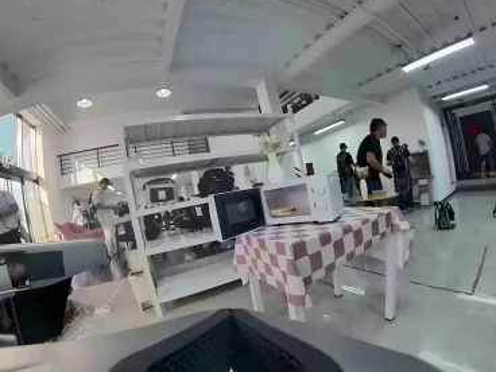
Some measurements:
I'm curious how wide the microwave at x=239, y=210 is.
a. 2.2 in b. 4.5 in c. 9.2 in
c
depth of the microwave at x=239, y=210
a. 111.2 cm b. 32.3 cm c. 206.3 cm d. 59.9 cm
a
